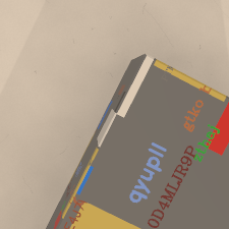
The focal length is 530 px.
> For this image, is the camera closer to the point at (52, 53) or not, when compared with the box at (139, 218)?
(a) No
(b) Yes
(a)
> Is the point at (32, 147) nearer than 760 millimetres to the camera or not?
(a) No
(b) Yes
(b)
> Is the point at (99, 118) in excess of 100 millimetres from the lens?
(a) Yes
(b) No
(a)
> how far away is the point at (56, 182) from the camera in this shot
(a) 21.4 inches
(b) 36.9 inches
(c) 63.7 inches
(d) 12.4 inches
(d)
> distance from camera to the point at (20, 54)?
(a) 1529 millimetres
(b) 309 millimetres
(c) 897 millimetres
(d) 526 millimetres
(b)
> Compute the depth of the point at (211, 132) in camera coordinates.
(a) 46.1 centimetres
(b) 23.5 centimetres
(b)
